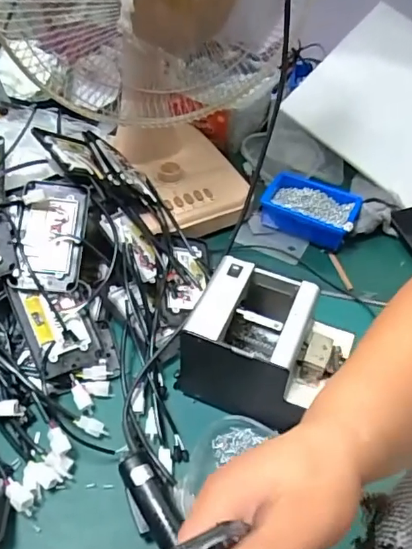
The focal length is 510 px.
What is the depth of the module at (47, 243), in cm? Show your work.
Edges: (60, 183), (48, 292)
Real size: about 15.0 cm
Apparent size = sqrt((60 - 48)^2 + (292 - 183)^2) = 110 px
Depth = focal length * real size / apparent size = 510 * 15.0 / 110 = 69.5 cm
